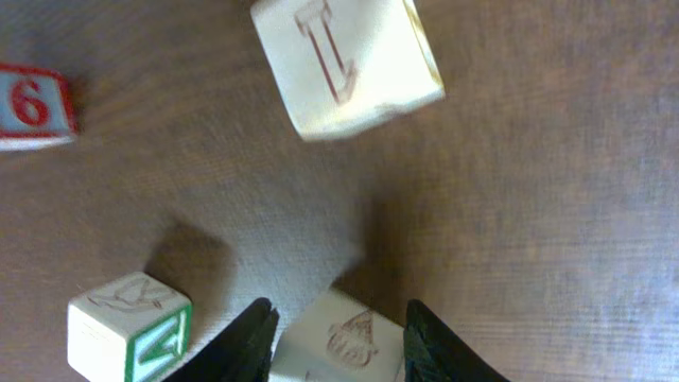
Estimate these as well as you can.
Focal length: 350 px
Getting the pale block at x=347, y=51 to the red-faced cube at x=36, y=109 means moving it which way on screen, right or left?

left

Against the red-faced cube at x=36, y=109, is the pale block at x=347, y=51 nearer to or farther from the camera? Reply closer or farther.

closer

